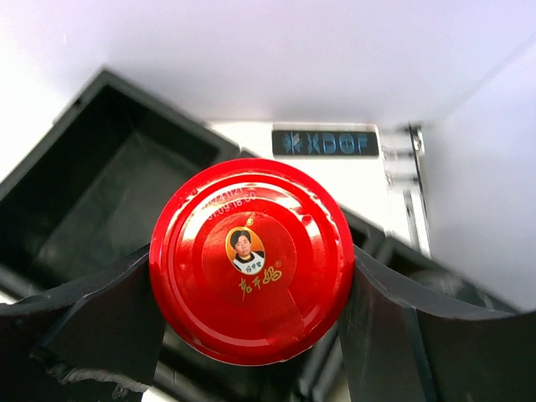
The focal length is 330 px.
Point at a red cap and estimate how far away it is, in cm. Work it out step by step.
Location: (252, 253)
Endpoints: (178, 334), (323, 189)
Span in pixels = sqrt((323 - 178)^2 + (334 - 189)^2) = 205 px
Real span: about 6.5 cm
Distance from the camera = focal length * real span / span in pixels = 330 * 6.5 / 205 = 10.5 cm
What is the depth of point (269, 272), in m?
0.10
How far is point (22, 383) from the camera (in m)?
0.06
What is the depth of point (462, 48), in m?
0.25
